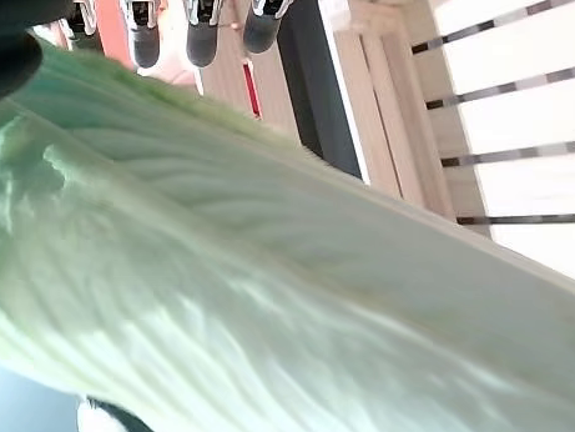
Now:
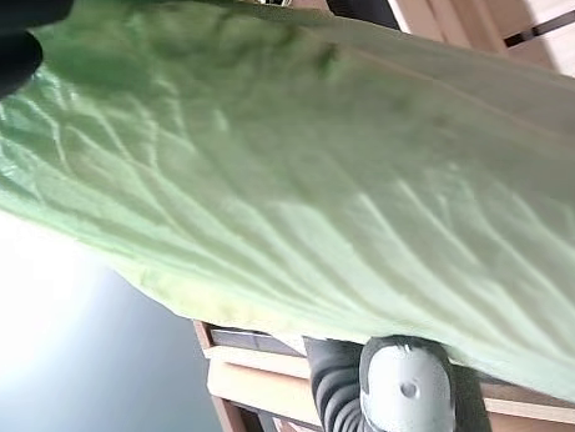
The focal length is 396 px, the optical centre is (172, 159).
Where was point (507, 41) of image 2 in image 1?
[428, 105]
